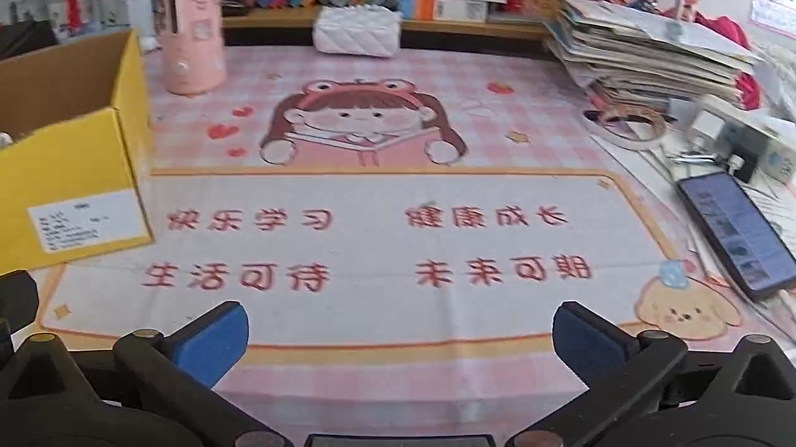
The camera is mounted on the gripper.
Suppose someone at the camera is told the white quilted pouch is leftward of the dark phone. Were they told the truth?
yes
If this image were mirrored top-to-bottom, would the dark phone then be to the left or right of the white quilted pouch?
right
